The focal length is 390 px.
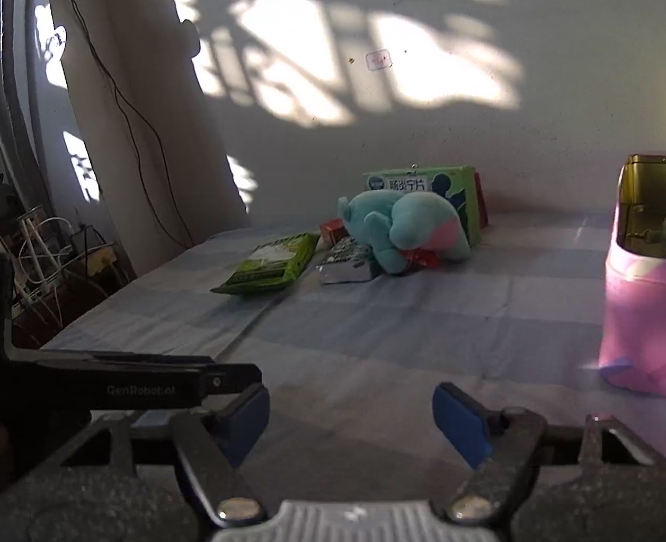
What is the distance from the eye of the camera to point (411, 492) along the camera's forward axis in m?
0.148

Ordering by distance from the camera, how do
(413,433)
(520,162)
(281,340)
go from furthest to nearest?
(520,162)
(281,340)
(413,433)

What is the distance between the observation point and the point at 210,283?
48.7 cm

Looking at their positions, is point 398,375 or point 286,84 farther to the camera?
point 286,84

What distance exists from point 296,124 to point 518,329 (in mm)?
465

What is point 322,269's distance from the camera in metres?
0.376

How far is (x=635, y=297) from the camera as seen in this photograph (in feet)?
0.440

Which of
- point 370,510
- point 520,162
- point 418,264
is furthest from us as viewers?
point 520,162

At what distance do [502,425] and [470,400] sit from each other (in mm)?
22

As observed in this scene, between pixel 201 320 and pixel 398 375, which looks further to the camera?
pixel 201 320

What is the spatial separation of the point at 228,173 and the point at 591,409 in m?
0.679

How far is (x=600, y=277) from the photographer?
0.829 feet

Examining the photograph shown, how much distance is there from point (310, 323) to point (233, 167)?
0.463 metres

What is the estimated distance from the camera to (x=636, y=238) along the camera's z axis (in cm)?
26.9

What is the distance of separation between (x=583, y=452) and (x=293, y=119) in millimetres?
582

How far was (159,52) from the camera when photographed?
2.108 feet

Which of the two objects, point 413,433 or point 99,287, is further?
point 99,287

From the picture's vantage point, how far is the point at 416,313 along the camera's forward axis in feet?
0.935

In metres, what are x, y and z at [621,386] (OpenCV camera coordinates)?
(0.145, 0.056, 0.153)

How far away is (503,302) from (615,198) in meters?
0.253

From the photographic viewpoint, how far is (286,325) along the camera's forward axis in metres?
0.325

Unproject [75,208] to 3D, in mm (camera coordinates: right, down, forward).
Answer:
(-648, -169, 831)

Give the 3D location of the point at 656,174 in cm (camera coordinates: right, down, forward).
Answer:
(34.4, -11.3, 30.8)
